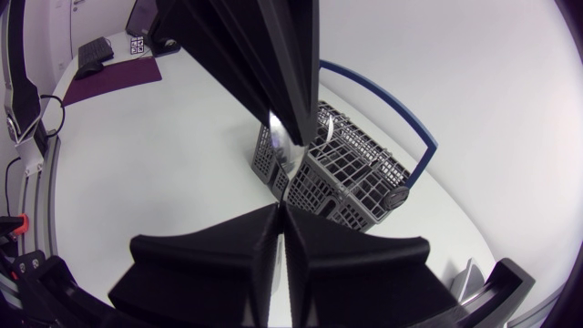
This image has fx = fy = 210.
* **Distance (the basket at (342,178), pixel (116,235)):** 12.6 inches.
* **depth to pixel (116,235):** 7.9 inches.
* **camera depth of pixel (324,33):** 28.1 inches.
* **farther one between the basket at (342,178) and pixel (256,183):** Pixel (256,183).
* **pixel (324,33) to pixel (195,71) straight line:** 20.2 inches.
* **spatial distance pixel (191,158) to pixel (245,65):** 12.5 inches.
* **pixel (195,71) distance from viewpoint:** 23.6 inches.
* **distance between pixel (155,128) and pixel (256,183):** 9.7 inches.
